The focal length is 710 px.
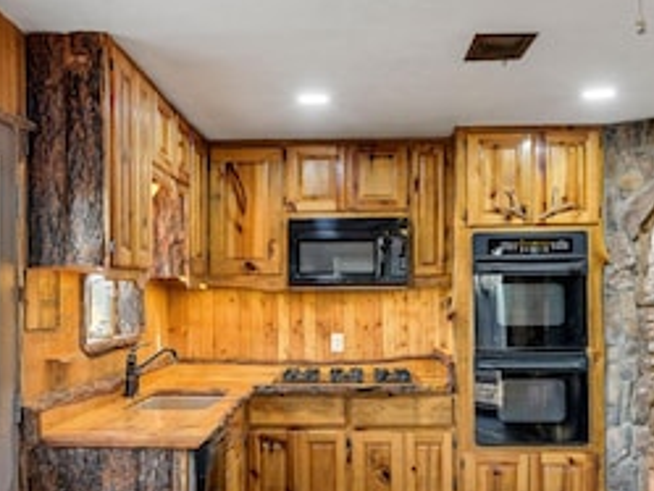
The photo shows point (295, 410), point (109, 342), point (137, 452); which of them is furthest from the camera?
point (295, 410)

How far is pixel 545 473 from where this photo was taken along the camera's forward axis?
402cm

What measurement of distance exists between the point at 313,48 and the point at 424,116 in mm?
1246

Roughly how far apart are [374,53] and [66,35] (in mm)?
1190

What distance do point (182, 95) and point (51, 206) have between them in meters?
1.12

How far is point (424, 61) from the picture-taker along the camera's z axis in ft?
9.96

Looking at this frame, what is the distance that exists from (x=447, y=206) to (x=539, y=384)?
3.88 feet

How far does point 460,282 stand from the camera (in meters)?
4.14

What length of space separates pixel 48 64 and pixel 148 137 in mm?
597

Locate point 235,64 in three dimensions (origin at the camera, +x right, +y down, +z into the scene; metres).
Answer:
(-0.40, -0.76, 3.03)

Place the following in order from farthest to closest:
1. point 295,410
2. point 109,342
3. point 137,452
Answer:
point 295,410 > point 109,342 > point 137,452

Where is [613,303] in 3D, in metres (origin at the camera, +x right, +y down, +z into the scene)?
(1.61, 0.34, 4.13)

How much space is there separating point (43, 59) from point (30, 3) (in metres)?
0.30

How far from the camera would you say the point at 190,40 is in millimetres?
2748

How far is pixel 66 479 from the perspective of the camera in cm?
248

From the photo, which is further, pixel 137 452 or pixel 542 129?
pixel 542 129

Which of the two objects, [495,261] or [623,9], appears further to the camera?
[495,261]

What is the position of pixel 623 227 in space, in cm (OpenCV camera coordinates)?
(166, -9, 414)

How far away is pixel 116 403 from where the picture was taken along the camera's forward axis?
3.27 metres

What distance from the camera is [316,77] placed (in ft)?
10.6

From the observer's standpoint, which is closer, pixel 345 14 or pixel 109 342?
pixel 345 14

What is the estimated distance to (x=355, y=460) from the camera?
4.03 metres

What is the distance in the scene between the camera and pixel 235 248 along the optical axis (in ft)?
14.3
